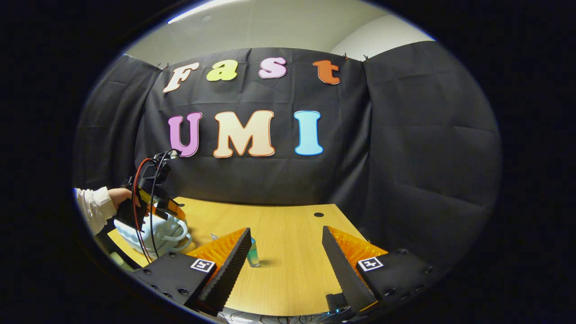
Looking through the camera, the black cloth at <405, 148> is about 63.8 centimeters away.
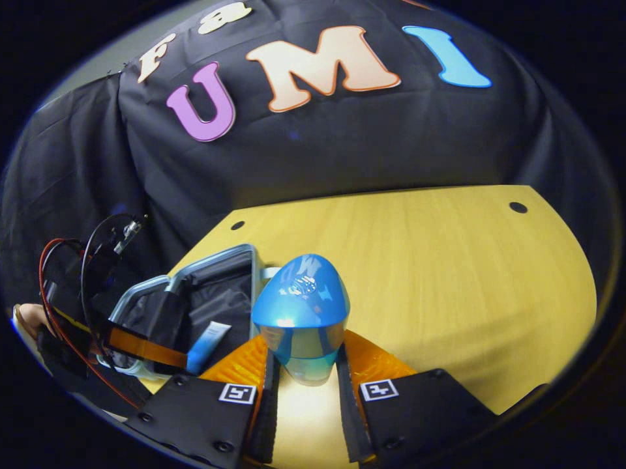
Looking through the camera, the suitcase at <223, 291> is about 41.0 centimeters away.
